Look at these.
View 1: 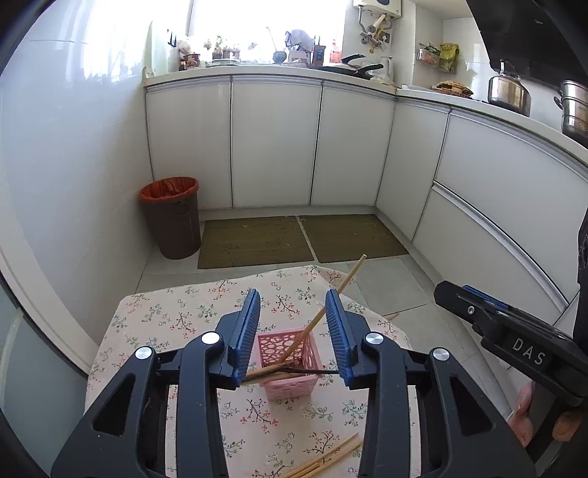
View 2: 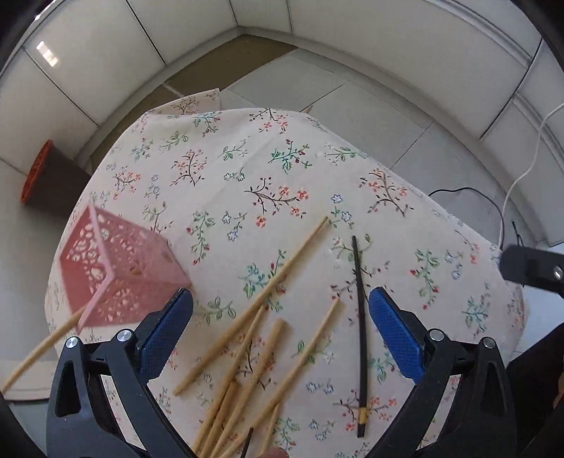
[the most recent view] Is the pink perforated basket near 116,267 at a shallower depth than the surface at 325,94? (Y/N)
Y
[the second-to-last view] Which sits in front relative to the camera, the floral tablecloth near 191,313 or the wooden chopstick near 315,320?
the wooden chopstick
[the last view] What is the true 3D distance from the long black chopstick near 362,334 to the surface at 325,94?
66.1 cm
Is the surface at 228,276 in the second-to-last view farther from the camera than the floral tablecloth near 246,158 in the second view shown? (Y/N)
Y
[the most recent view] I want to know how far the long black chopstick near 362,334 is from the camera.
16.0 cm
